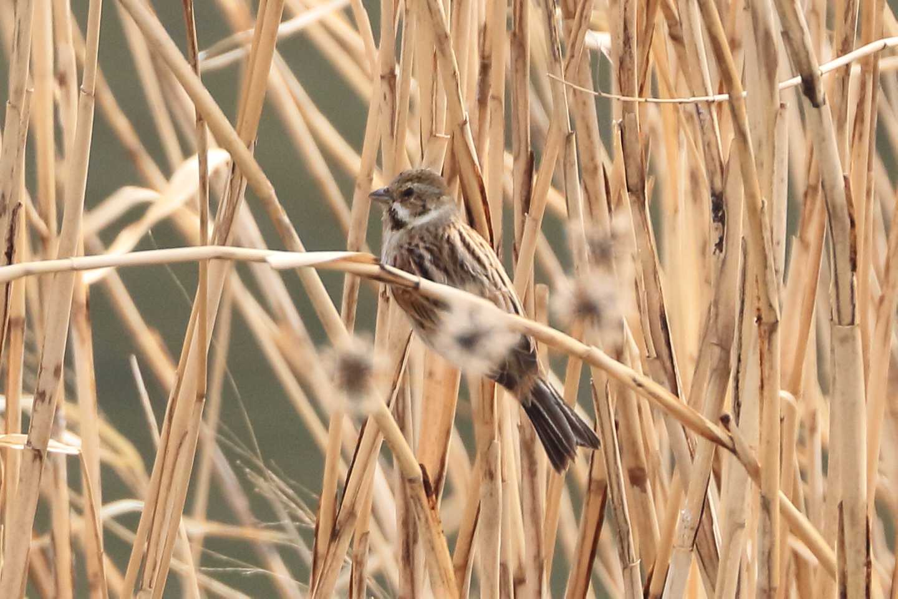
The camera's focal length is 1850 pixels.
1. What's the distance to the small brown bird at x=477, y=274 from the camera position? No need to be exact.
83 centimetres
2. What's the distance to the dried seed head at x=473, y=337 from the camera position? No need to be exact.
67 centimetres
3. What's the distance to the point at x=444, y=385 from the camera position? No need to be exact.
77 centimetres
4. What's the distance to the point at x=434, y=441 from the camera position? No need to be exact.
76 centimetres
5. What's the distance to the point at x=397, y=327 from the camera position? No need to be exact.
76 centimetres
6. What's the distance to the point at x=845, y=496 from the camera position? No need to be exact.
66 centimetres
